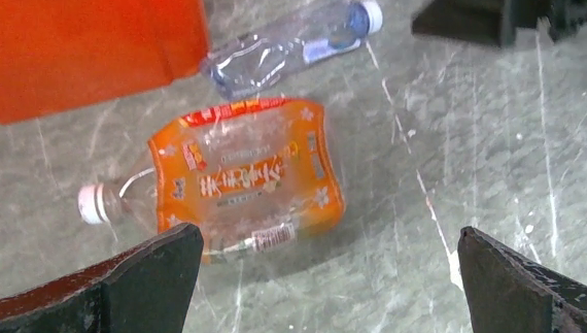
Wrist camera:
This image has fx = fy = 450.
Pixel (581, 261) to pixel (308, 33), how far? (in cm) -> Looks like 32.9 centimetres.
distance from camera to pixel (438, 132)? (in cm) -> It's about 42.2 centimetres away.
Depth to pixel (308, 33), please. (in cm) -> Somewhere near 41.4 centimetres.
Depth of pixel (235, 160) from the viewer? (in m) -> About 0.359 metres from the camera.
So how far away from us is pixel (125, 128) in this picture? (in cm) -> 41.8 centimetres.
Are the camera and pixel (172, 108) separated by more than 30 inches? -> No
